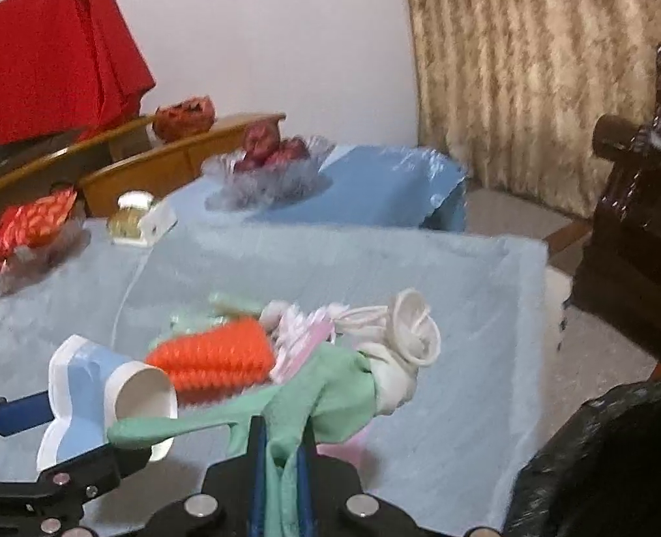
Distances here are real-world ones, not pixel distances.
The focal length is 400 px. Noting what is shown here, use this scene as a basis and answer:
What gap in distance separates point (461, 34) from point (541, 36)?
0.51 metres

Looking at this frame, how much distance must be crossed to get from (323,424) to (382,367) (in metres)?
0.03

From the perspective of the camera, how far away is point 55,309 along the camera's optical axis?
0.51 metres

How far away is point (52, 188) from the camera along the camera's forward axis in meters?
1.25

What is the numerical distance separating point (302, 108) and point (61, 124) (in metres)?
1.23

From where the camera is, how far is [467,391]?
0.950 ft

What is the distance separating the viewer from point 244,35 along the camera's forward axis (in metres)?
1.70

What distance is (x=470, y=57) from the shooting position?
1.97 m

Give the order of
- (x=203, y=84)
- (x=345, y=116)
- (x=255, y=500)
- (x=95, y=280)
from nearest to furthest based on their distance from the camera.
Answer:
(x=255, y=500)
(x=95, y=280)
(x=203, y=84)
(x=345, y=116)

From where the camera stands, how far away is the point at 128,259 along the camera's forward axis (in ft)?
2.03

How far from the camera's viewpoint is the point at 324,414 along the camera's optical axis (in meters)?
0.12

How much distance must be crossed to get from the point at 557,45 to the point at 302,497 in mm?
2206

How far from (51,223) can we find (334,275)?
588 millimetres

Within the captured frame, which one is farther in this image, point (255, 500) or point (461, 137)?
point (461, 137)

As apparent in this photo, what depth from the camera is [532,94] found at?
1772mm

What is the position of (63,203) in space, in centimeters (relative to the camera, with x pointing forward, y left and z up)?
(70.4, 55.4, 16.2)

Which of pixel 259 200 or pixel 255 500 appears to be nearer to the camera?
pixel 255 500

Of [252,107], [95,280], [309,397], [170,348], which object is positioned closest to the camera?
[309,397]

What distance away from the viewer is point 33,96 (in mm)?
1028

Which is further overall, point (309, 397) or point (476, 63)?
point (476, 63)

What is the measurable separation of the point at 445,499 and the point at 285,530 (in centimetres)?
17.7

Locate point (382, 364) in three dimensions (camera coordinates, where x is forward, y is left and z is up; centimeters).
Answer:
(14.4, -2.0, -3.5)

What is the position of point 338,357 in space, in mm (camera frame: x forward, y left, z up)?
(139, -3, -31)
